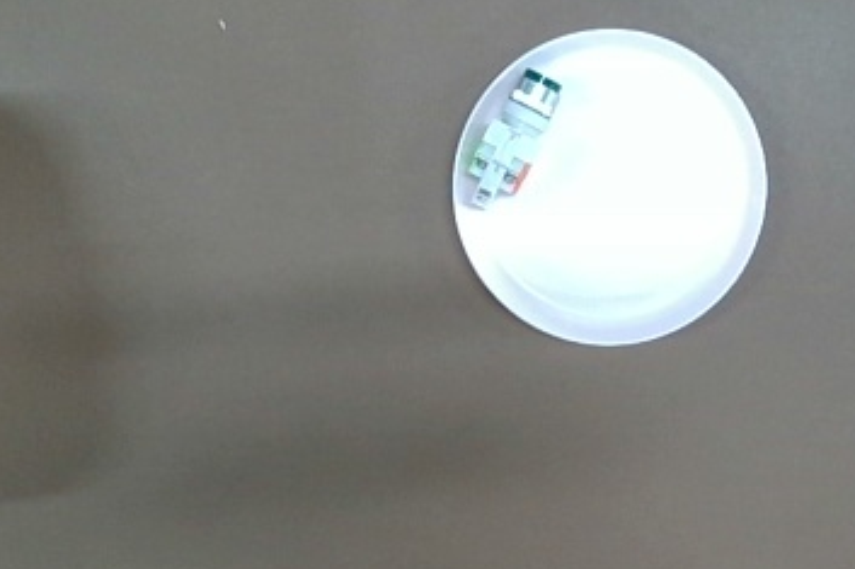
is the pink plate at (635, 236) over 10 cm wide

yes

